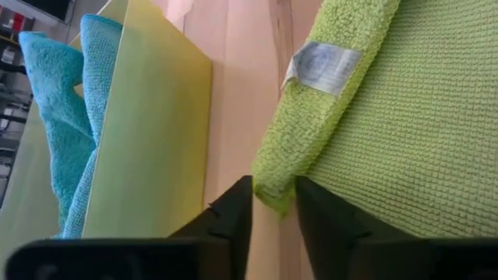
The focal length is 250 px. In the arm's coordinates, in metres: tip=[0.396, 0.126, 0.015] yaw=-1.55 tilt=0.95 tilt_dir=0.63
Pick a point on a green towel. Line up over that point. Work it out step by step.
Green towel: at (352, 23)
Going straight down, the gripper lands at: (274, 186)
Gap right in the image ≈ 0.045 m
Gap up in the image ≈ 0.057 m
Image right, in the arm's axes = (cos(yaw), sin(yaw)) = (cos(-1.55), sin(-1.55)) = (0.021, -1.000)
Image up, in the arm's axes = (-sin(yaw), cos(yaw)) = (1.000, 0.021)
Move = gap right × image right + gap up × image up = 0.045 × (0.021, -1.000) + 0.057 × (1.000, 0.021) = (0.058, -0.044) m
Goal = tip + move = (0.396, 0.126) + (0.058, -0.044) = (0.454, 0.082) m
Length of the move = √(0.058² + (-0.044)²) = 0.073 m
Lined up before moving (within 0.02 m)? 0.073 ≥ 0.02, so no
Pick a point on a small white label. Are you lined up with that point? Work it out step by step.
Small white label: at (322, 64)
Going straight down, the gripper lands at: (274, 186)
Gap right in the image ≈ 0.031 m
Gap up in the image ≈ 0.045 m
Image right, in the arm's axes = (cos(yaw), sin(yaw)) = (cos(-1.55), sin(-1.55)) = (0.021, -1.000)
Image up, in the arm's axes = (-sin(yaw), cos(yaw)) = (1.000, 0.021)
Move = gap right × image right + gap up × image up = 0.031 × (0.021, -1.000) + 0.045 × (1.000, 0.021) = (0.046, -0.030) m
Goal = tip + move = (0.396, 0.126) + (0.046, -0.030) = (0.442, 0.096) m
Length of the move = √(0.046² + (-0.030)²) = 0.055 m
Lined up (within 0.02 m)? 0.055 ≥ 0.02, so no
